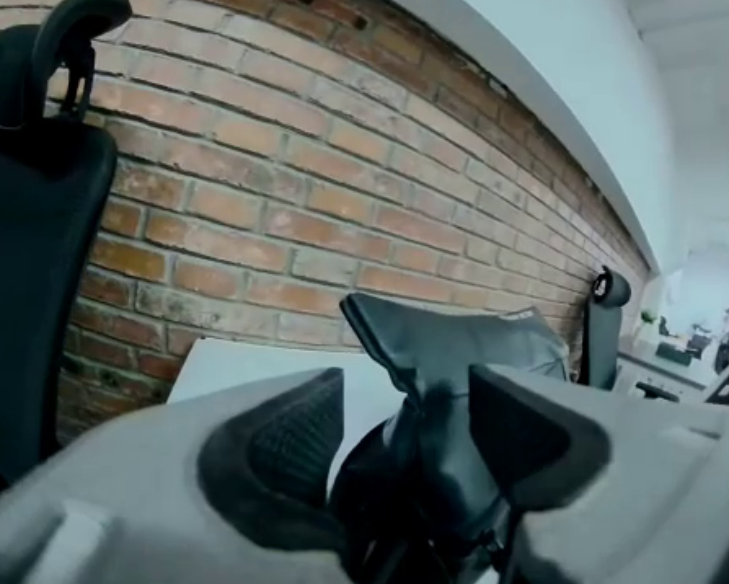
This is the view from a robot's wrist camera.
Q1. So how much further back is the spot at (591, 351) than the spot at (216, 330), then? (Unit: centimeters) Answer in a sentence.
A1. The front-to-back separation from the spot at (216, 330) back to the spot at (591, 351) is 31.3 cm.

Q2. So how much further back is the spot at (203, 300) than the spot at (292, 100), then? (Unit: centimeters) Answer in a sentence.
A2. The front-to-back separation from the spot at (292, 100) back to the spot at (203, 300) is 5.7 cm.

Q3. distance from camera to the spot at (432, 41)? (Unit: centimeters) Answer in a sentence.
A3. Seen from the camera, the spot at (432, 41) lies at a depth of 34.4 cm.

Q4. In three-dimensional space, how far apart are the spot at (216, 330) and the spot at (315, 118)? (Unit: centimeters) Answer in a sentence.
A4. The straight-line distance between the spot at (216, 330) and the spot at (315, 118) is 39.1 cm.

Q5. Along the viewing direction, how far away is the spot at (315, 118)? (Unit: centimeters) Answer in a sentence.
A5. The spot at (315, 118) is at a depth of 34.9 cm.

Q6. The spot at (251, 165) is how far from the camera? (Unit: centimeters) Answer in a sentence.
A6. The spot at (251, 165) has a depth from the camera of 34.5 cm.

